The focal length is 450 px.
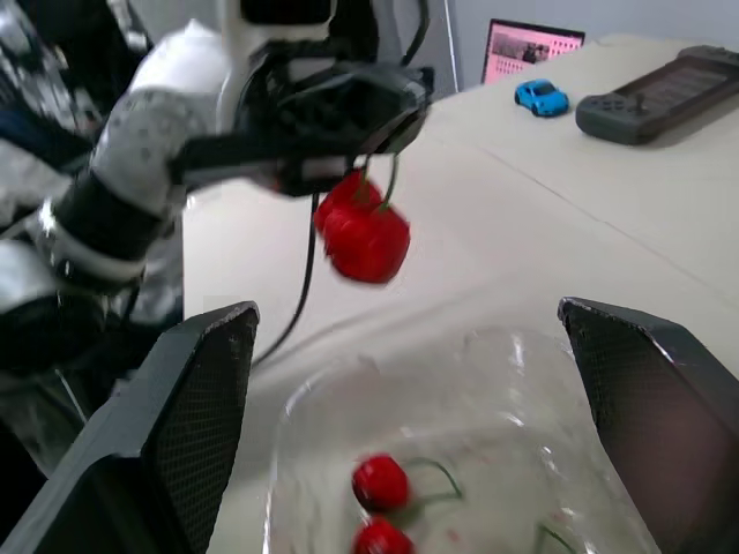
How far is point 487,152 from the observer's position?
54.7 centimetres

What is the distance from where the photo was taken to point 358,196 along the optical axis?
0.508ft

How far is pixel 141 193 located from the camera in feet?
0.85

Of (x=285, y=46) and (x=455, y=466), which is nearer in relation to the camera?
(x=285, y=46)

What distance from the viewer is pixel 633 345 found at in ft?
0.25

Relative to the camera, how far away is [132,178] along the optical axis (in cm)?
25.1

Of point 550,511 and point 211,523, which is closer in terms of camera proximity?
point 211,523

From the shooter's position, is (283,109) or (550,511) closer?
(283,109)

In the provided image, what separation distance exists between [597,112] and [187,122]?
0.44m

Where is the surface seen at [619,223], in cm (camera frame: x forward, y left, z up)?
(38.5, -21.7, 4.7)

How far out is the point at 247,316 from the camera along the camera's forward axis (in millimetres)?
97

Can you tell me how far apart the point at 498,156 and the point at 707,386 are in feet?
1.67

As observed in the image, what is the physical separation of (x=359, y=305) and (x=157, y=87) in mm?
226

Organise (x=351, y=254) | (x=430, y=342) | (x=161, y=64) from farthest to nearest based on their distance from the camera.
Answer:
(x=430, y=342), (x=161, y=64), (x=351, y=254)

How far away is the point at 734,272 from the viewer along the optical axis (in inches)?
12.27

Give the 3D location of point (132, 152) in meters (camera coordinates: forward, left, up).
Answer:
(0.245, 0.127, 0.068)

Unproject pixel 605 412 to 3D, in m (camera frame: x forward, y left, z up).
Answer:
(0.083, -0.044, -0.025)

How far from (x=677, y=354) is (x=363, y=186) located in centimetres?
11.1

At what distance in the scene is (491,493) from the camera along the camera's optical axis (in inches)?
9.58

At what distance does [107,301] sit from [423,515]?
237 millimetres

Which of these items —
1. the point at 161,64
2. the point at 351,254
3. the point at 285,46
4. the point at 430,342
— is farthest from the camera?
the point at 430,342

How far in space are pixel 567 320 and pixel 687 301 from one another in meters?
0.27

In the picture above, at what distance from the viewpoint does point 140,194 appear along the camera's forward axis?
25.8cm
